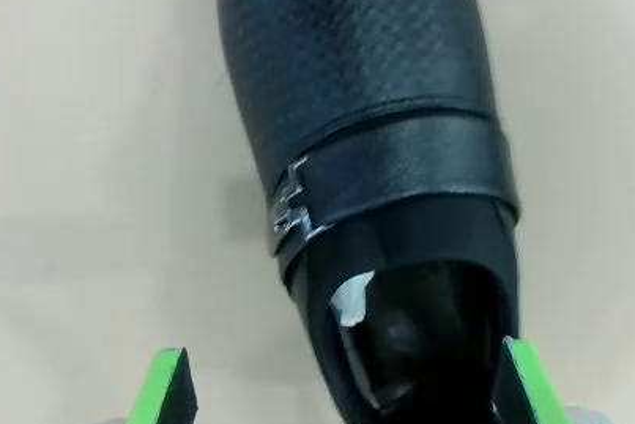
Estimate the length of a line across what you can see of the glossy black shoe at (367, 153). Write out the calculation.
Real span ~ 7.9 cm
Endpoints: (260, 177), (499, 124)
Apparent span = sqrt((499 - 260)**2 + (177 - 124)**2) = 245 px
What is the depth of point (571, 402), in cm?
29.0
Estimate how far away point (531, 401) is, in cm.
10.3
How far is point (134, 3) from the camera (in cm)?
20.9
